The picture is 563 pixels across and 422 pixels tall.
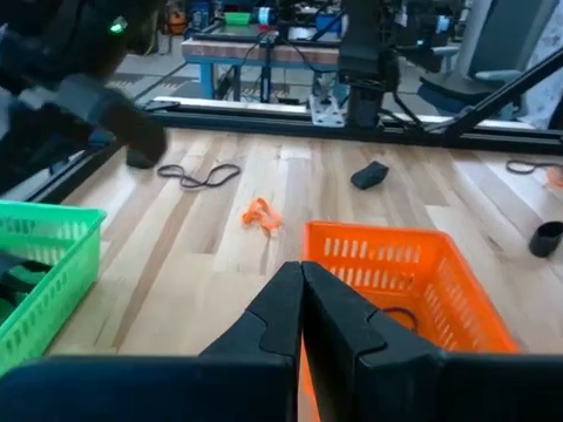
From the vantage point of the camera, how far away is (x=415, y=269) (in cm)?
30.3

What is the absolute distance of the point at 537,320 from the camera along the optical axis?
302mm

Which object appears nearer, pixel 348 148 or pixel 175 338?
pixel 175 338

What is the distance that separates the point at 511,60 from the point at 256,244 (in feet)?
8.951

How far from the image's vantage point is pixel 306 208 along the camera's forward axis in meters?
0.431

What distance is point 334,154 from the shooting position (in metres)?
0.577

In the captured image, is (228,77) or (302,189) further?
(228,77)

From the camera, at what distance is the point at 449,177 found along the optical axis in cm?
52.9

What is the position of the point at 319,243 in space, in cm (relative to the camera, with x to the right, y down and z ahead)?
(3.0, 2.5, 29.9)

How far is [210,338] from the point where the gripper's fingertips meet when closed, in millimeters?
178

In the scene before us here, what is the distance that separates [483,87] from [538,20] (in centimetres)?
45.3

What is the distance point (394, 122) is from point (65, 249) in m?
0.535

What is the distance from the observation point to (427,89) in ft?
8.642

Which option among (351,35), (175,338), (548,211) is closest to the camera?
(175,338)

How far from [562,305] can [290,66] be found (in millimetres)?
1480

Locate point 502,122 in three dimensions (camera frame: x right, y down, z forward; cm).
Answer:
(40.0, -16.0, 69.8)

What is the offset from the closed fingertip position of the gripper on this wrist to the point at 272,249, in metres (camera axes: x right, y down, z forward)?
(-0.015, 0.016, 0.250)

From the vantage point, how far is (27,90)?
201 millimetres

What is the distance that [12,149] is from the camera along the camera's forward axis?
0.210 metres

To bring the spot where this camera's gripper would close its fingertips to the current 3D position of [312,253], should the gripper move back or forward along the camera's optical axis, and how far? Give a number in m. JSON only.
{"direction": "forward", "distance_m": 0.190}

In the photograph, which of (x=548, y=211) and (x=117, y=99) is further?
(x=548, y=211)

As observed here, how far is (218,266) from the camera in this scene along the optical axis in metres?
0.331

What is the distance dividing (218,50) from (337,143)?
1.169 metres

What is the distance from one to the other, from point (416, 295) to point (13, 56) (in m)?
0.313

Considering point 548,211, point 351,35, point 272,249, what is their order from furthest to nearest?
point 351,35, point 548,211, point 272,249

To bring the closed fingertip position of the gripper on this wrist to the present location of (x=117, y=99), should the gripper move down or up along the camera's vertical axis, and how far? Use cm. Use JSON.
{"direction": "up", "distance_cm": 7.2}

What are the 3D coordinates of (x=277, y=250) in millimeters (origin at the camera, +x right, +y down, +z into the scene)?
(-4, 37, 358)
